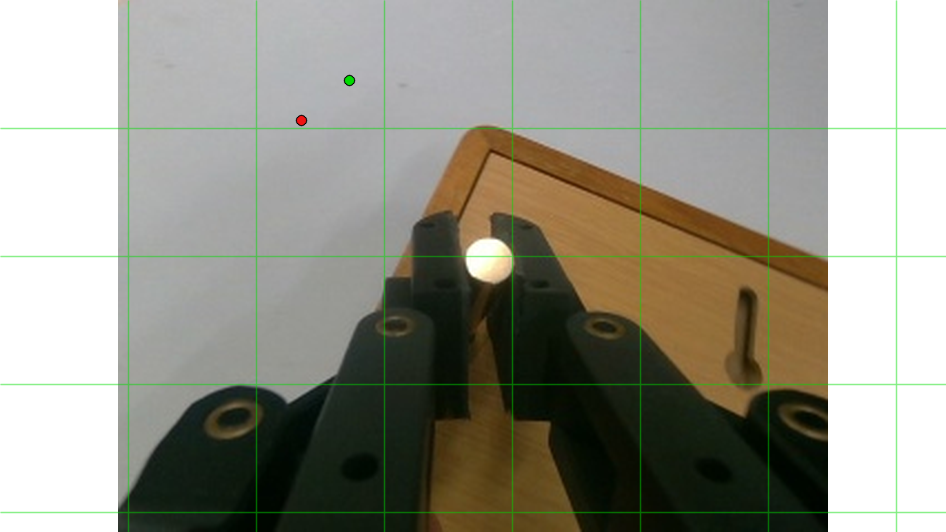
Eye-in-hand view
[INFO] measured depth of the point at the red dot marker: 19.2 cm
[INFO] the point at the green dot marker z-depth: 20.5 cm
